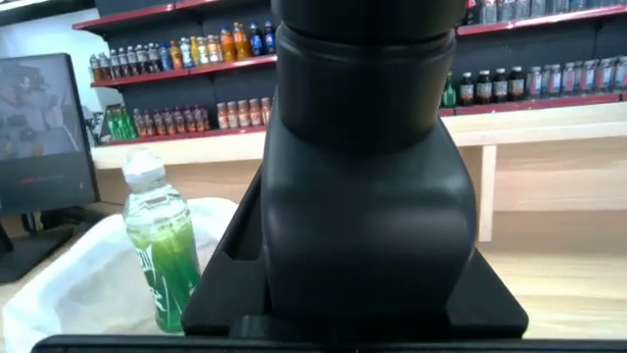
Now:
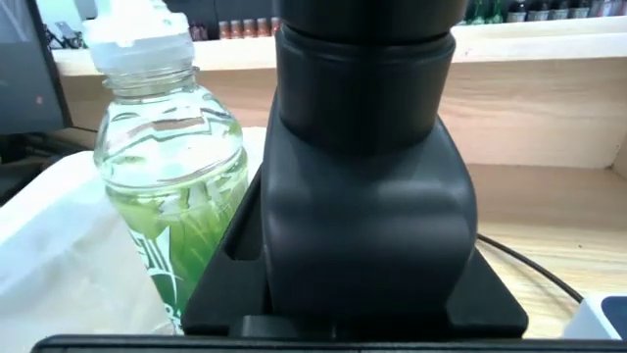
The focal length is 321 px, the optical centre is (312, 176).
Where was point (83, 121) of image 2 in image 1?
[106, 196]
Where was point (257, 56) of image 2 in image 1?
[212, 153]
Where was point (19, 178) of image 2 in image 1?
[56, 240]
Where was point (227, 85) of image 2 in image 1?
[201, 168]
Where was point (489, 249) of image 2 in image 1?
hidden
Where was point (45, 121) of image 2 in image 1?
[83, 198]
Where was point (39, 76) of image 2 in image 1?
[82, 171]
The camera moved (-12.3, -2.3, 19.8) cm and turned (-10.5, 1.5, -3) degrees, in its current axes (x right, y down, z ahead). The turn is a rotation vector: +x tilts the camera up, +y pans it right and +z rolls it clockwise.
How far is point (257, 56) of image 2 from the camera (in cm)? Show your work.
Same point in image 1: (212, 153)
Lens distortion: small
Without the rotation = (212, 153) rotated by (10.5, -1.5, 3) degrees = (202, 86)
Parallax in x = 202 - 257 = -55 px
Pixels from centre = 202 - 312 = -110 px
Depth = (focal length * move right - pixels from centre * move ahead) / parallax = (321 * (-12.3) - (-110) * 19.8) / (-55) = (-3948.3 - (-2178)) / (-55) = -1770.3 / (-55) = 32.2 cm
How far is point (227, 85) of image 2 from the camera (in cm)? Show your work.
Same point in image 1: (201, 168)
Lens distortion: small
Without the rotation = (201, 168) rotated by (10.5, -1.5, 3) degrees = (191, 102)
Parallax in x = 191 - 227 = -36 px
Pixels from centre = 191 - 312 = -121 px
Depth = (focal length * move right - pixels from centre * move ahead) / parallax = (321 * (-12.3) - (-121) * 19.8) / (-36) = (-3948.3 - (-2395.8)) / (-36) = -1552.5 / (-36) = 43.1 cm
